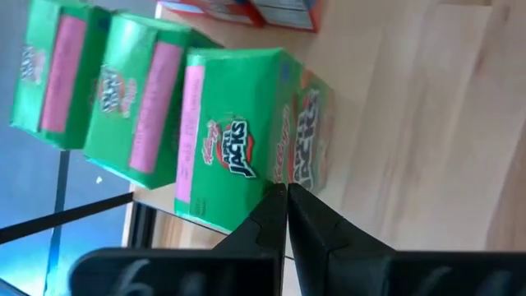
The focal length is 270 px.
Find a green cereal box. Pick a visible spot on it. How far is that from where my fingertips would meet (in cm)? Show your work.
Where the fingertips would meet: at (289, 197), depth ≈ 11.0 cm
Green cereal box: at (132, 139), depth ≈ 11.3 cm
Forward = object depth - fingertip depth = 11.3 - 11.0 = 0.3 cm
Right of the fingertips ≈ -6.6 cm
Down from the fingertips ≈ -2.4 cm
Distance = √(forward² + right² + down²) = √(0.3² + (-6.6)² + (-2.4)²) = 7.0 cm
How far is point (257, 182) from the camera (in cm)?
9.9
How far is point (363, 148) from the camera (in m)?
0.242
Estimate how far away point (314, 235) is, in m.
0.068
